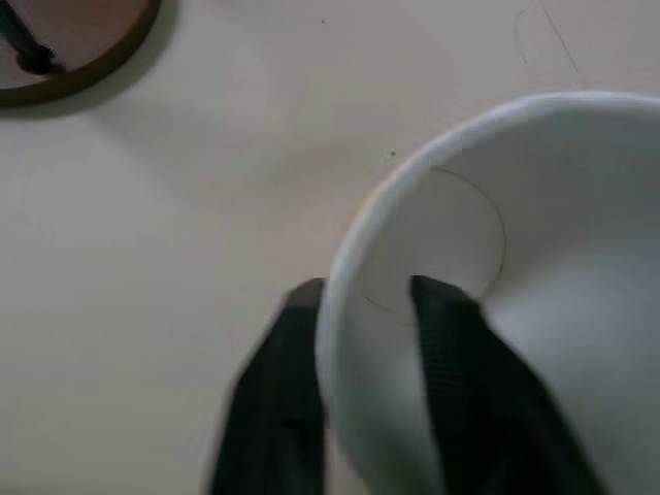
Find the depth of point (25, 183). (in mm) I'd say 130mm.
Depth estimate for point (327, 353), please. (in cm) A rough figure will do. Looks like 7cm.
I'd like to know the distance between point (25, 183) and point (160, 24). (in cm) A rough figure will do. Roughly 7cm.
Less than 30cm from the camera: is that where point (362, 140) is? yes
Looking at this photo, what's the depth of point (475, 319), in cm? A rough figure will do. The camera is 7cm from point (475, 319).
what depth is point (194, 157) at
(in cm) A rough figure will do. Close to 14cm.
